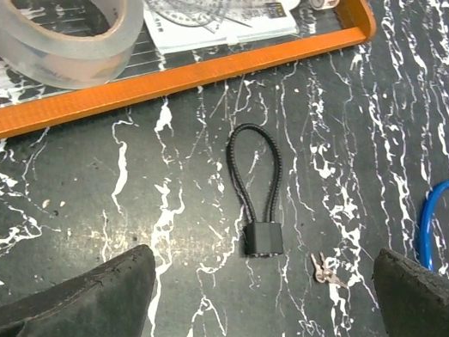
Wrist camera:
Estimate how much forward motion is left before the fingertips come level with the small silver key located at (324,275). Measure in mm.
123 millimetres

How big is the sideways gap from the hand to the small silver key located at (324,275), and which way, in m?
right by 0.064 metres

